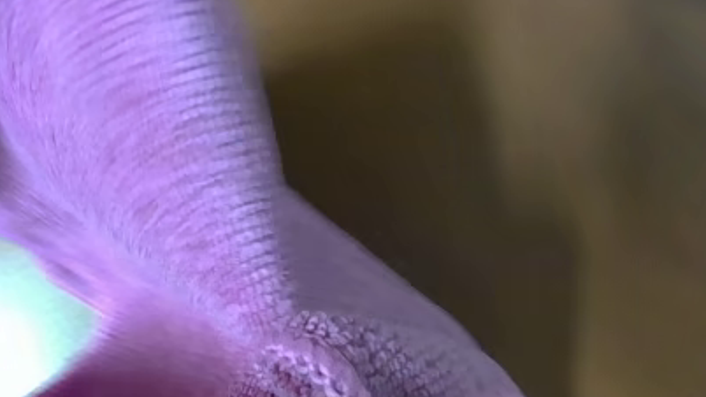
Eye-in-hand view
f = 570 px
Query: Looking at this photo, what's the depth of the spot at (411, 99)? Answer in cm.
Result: 23.7
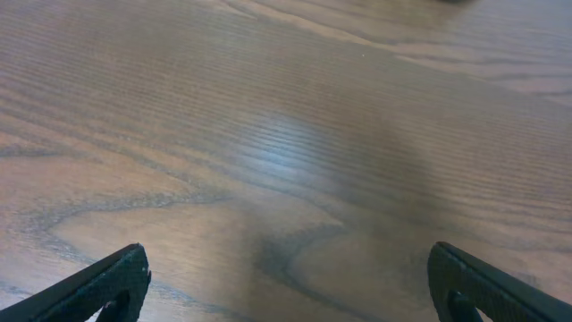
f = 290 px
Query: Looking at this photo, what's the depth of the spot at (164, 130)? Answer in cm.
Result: 20.6
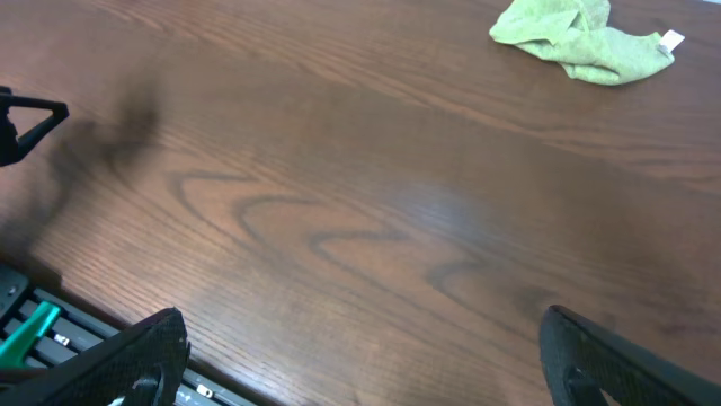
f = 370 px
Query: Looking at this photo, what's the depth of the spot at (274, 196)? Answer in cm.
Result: 43.5
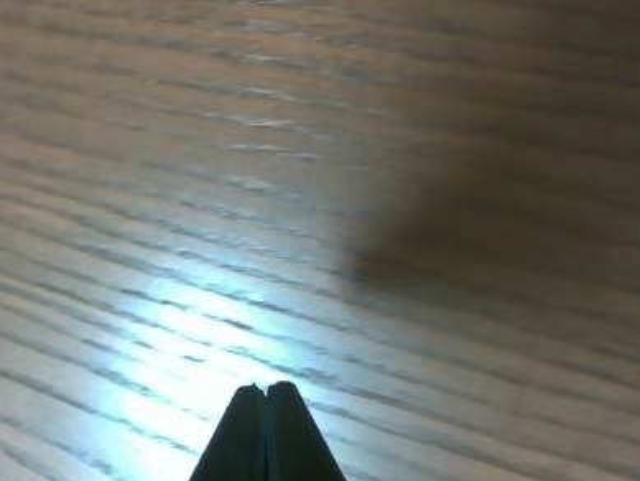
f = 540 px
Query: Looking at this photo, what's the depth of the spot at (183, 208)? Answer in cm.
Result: 12.2
